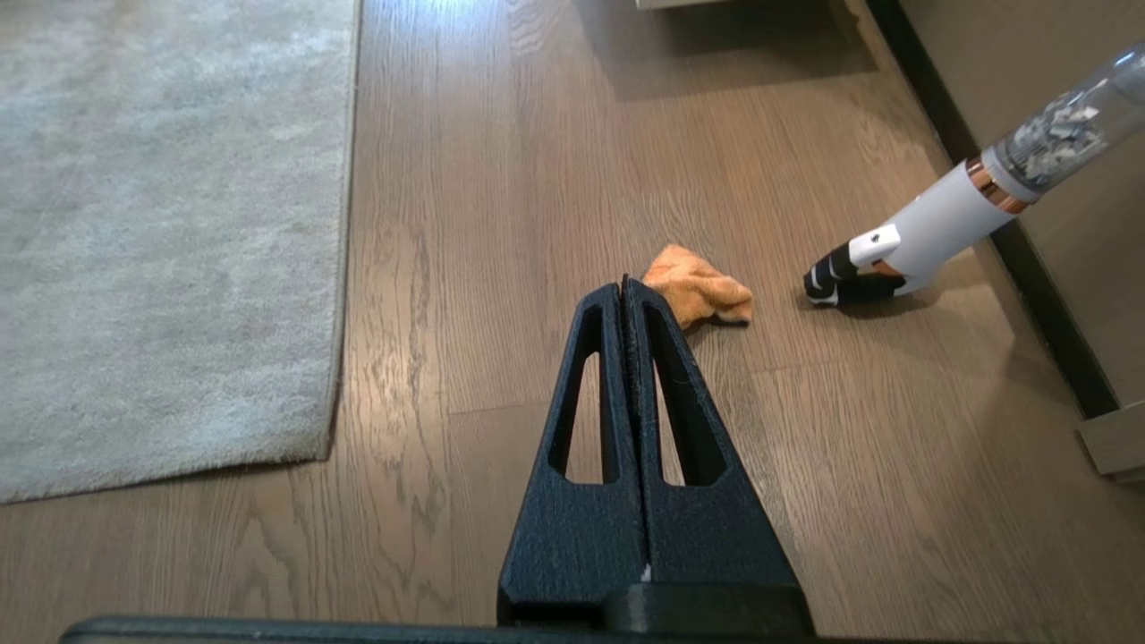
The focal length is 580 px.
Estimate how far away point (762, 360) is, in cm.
72.7
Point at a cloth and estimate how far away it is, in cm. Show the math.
Pixel: (697, 290)
Opposite edges: (649, 265), (736, 322)
Size in pixels = sqrt((736 - 649)^2 + (322 - 265)^2) = 104 px
Actual size: about 13.4 cm
Distance = focal length * actual size / size in pixels = 580 * 13.4 / 104 = 74.7 cm
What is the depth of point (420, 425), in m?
0.71
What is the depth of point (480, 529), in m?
0.66
